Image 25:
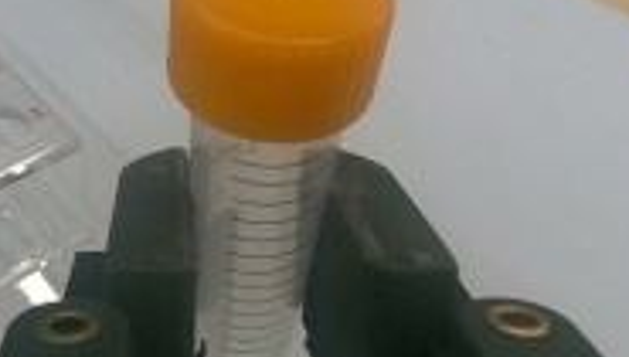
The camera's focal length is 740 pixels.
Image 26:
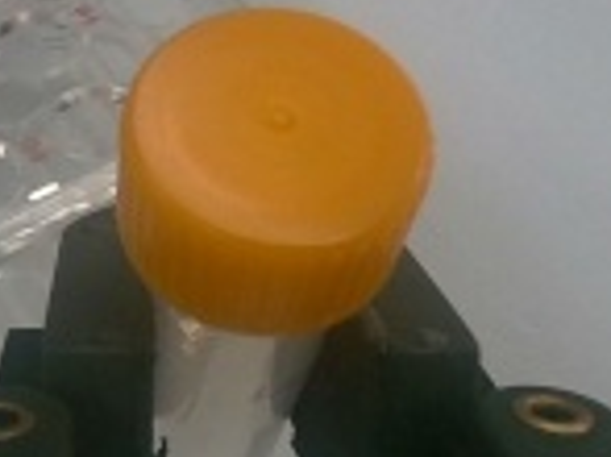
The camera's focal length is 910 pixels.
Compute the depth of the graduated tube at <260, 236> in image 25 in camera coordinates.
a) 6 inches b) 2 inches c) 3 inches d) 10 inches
c
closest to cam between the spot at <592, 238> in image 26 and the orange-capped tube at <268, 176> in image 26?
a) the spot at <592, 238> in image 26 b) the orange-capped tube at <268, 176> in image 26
b
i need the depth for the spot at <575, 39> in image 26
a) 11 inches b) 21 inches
a
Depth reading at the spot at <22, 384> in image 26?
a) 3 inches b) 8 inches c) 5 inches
a
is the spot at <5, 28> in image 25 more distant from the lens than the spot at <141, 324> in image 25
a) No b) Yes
b
